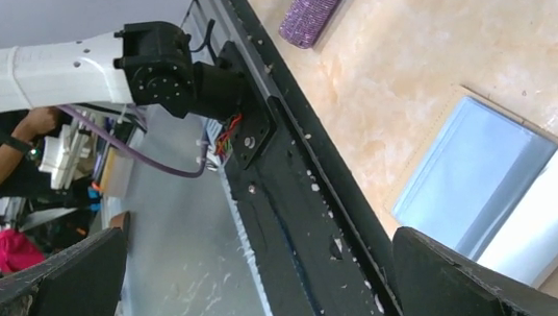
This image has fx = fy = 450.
am i right that pixel (456, 65) is further from camera than pixel (322, 257)
(Y/N)
=> N.
Please tell me the depth of pixel (216, 4) as seen from the camera. Tell me briefly.
=> The distance from the camera to pixel (216, 4) is 69.7 cm.
Need depth of pixel (384, 203) from the camera. Tell me briefly.
=> Pixel (384, 203) appears at a camera distance of 34.1 cm.
Does the gap between the lens and pixel (459, 294) exceed 20 cm? (Y/N)
=> N.
What's the spatial distance between pixel (331, 29) and pixel (421, 117)? Tell me briefly.
=> The straight-line distance between pixel (331, 29) and pixel (421, 117) is 15.6 cm.
